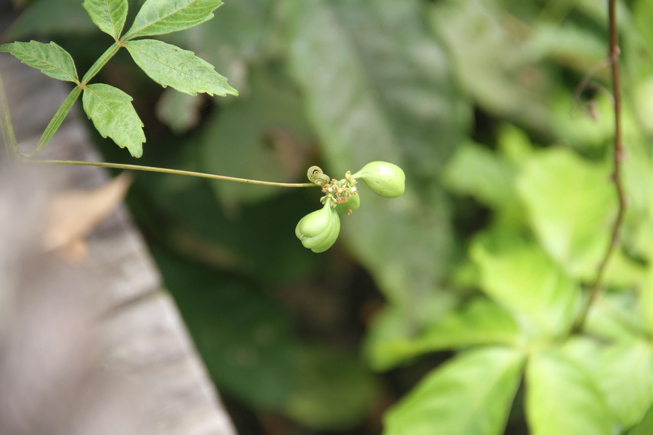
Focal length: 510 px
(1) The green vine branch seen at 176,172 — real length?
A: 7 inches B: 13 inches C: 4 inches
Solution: C
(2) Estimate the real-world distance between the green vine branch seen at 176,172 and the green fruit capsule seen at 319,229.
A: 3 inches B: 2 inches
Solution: B
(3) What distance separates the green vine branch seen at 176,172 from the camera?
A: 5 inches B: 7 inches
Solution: B
